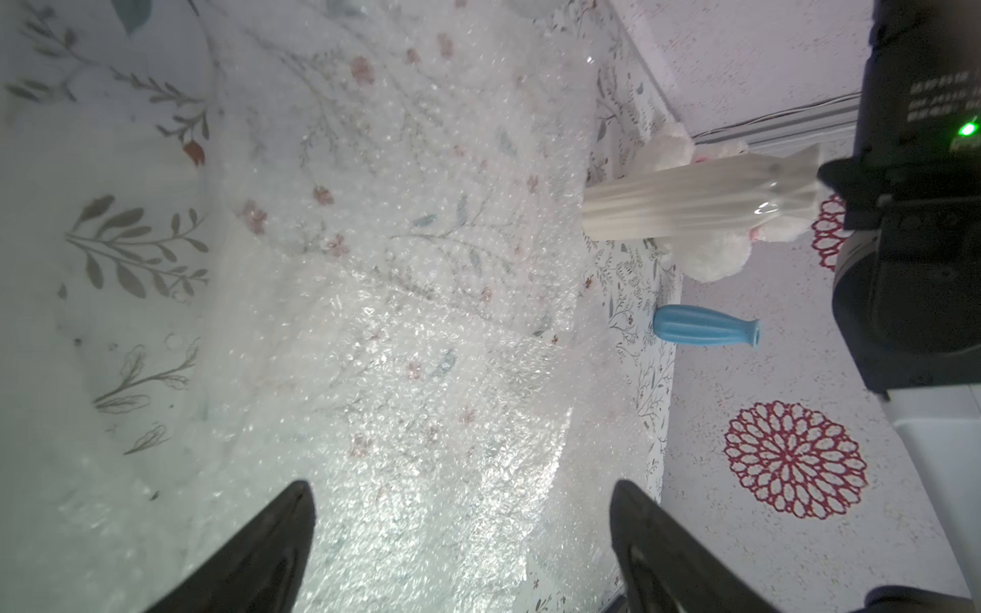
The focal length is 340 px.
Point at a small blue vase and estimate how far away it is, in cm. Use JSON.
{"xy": [686, 324], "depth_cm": 51.7}
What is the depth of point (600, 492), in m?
0.431
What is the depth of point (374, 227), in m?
0.200
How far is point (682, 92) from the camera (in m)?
0.571
